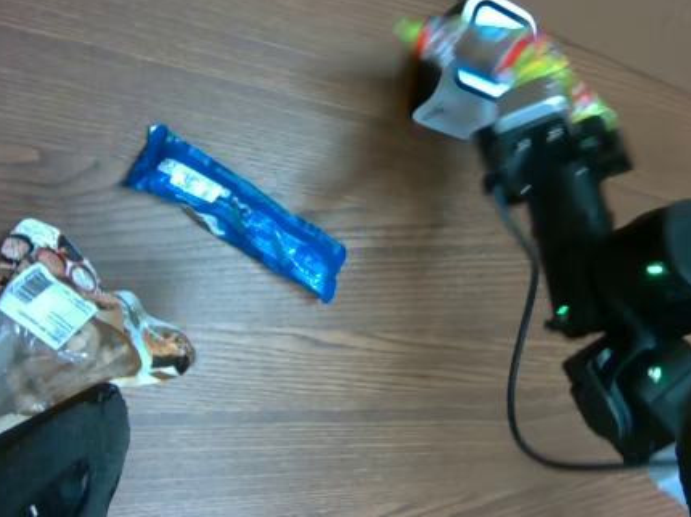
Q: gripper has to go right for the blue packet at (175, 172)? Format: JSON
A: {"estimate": false}
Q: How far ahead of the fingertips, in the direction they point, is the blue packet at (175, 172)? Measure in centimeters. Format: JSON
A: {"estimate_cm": 30.5}
